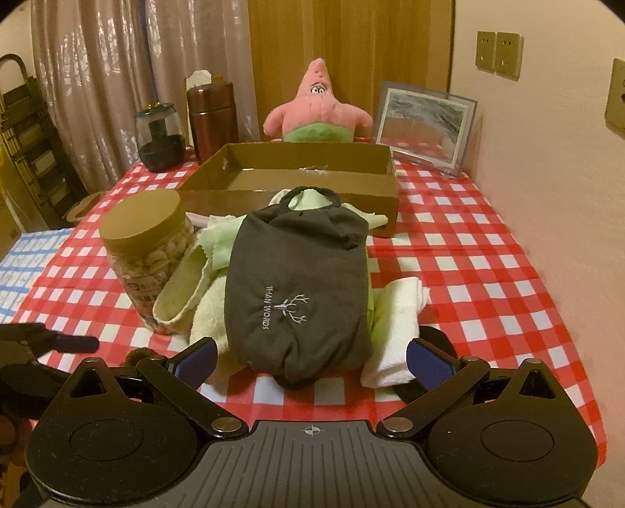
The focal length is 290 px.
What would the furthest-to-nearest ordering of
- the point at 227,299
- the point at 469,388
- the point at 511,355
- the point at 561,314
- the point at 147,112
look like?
the point at 147,112 → the point at 561,314 → the point at 511,355 → the point at 227,299 → the point at 469,388

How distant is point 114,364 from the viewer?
0.269 metres

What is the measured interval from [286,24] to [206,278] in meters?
0.645

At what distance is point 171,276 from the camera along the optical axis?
0.259 m

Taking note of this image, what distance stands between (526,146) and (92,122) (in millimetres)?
2225

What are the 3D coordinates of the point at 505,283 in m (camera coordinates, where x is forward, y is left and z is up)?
(0.334, -0.260, -0.017)

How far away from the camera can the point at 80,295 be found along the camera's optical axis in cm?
34.5

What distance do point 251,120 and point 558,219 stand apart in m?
1.531

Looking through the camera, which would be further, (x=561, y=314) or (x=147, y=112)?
(x=147, y=112)

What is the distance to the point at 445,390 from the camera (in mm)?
70

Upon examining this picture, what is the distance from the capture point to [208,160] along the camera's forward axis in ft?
1.634

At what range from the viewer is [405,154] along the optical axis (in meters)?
0.588

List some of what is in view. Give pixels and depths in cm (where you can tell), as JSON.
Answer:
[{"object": "shallow cardboard box", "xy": [296, 183]}, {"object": "pink star plush", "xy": [317, 109], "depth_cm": 54.2}, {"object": "white rolled cloth", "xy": [395, 332], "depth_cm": 23.8}, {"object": "brown canister", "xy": [213, 117], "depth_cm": 55.2}, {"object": "dark gray bag", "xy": [298, 289], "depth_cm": 21.6}]

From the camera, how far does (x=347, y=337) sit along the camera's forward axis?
203 mm

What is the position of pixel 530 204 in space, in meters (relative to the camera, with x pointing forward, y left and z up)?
(0.362, -0.346, 0.105)

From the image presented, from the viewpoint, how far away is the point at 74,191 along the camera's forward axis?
1719mm

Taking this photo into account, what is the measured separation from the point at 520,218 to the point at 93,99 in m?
2.196

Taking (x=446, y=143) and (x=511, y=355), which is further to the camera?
(x=446, y=143)
